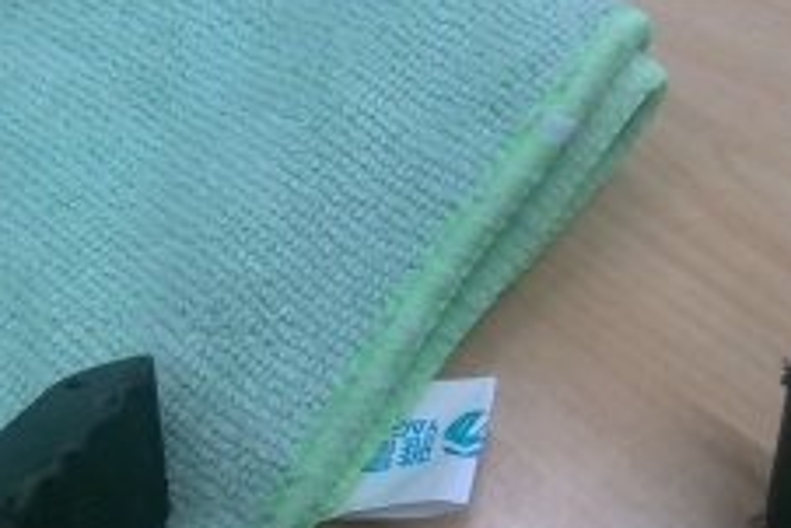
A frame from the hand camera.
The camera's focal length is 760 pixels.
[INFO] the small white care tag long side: 2.3cm.
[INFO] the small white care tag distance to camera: 10.0cm.
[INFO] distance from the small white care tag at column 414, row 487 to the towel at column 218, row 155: 5.1cm.
